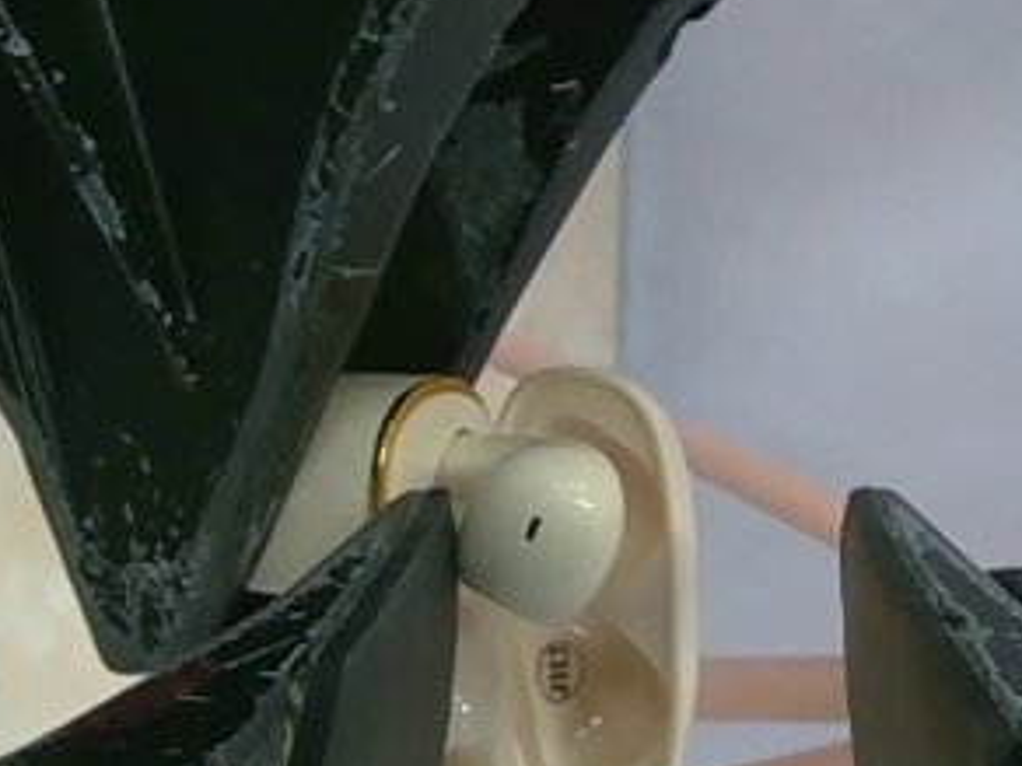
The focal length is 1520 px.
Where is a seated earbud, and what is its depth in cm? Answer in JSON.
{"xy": [537, 491], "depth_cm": 15.0}
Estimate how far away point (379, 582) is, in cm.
11.4
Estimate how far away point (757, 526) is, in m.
0.733
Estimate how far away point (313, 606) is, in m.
0.109
